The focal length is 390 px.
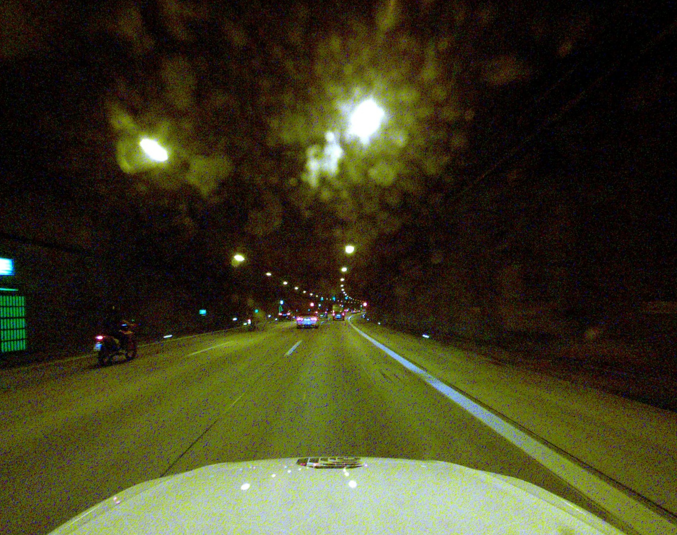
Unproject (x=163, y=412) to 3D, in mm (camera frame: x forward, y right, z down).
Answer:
(5710, -2664, 2173)

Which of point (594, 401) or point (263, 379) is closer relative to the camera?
point (594, 401)

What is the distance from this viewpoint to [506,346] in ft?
43.4

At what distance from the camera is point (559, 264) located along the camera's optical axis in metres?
9.94

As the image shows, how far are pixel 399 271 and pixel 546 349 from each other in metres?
20.4

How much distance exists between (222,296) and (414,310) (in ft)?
61.7

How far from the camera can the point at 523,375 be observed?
8690 mm

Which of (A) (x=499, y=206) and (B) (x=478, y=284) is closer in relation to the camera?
(A) (x=499, y=206)

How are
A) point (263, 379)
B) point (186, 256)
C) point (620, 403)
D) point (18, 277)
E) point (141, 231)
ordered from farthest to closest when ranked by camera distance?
point (186, 256) > point (141, 231) > point (18, 277) > point (263, 379) > point (620, 403)

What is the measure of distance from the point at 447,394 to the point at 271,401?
121 inches

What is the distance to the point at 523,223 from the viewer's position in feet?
39.5

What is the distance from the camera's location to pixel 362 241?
71.5ft

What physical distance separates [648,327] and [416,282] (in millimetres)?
19197

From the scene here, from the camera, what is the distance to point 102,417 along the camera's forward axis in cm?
540

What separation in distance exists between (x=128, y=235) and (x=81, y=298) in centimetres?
536

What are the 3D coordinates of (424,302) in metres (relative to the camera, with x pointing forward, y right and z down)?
(24.58, 5.30, 2.16)

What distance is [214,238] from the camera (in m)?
21.8

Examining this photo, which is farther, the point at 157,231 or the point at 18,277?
the point at 157,231

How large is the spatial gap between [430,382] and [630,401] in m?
3.26

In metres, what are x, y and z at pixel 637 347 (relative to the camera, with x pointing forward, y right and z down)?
(7.66, 5.72, 1.52)

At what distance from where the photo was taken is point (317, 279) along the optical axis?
44.9 meters

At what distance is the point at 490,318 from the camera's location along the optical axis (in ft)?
47.6

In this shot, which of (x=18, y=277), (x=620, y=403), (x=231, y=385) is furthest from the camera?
(x=18, y=277)
